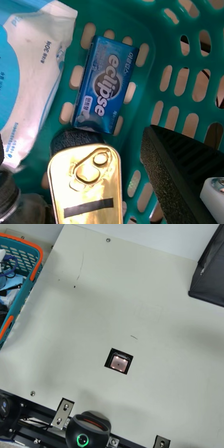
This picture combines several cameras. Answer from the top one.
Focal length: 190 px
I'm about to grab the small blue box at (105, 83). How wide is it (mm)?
Probably around 38 millimeters.
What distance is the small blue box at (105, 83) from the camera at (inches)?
Close to 6.2 inches.
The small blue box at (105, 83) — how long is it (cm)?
Roughly 7.5 centimeters.
